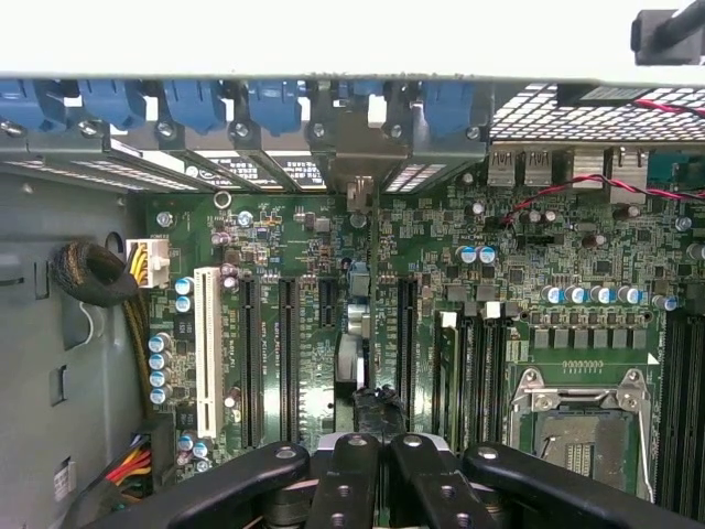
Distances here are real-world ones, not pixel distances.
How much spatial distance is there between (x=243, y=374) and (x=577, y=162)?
0.630ft

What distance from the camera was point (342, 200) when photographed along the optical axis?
22.3 cm

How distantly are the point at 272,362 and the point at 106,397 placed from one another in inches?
3.11

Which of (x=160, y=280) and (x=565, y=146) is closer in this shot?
(x=565, y=146)

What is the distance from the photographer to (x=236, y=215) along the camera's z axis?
0.223m

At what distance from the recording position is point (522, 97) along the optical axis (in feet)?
0.432

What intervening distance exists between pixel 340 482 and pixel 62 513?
0.151 m

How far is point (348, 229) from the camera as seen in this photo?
22.5 cm

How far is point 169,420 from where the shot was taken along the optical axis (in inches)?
8.80

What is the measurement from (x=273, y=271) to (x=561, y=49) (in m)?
0.174

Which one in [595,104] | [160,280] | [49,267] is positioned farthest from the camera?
[160,280]

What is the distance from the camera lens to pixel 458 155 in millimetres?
117

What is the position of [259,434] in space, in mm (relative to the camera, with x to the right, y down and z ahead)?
(-49, 88, 230)

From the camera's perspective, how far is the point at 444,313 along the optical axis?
0.210 metres

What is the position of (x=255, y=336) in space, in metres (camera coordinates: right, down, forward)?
(-0.050, 0.035, 0.227)

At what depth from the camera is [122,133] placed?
11.6 centimetres

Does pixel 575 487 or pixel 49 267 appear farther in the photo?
pixel 49 267

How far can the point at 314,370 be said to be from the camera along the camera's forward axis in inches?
9.04

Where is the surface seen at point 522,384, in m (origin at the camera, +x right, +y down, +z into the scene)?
(0.091, 0.061, 0.230)

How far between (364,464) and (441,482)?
1.8cm

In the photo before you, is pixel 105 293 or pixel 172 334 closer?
pixel 105 293

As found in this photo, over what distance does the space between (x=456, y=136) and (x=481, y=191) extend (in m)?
0.113

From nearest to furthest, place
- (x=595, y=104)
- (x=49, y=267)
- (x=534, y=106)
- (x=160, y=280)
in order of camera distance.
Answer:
(x=595, y=104) < (x=534, y=106) < (x=49, y=267) < (x=160, y=280)
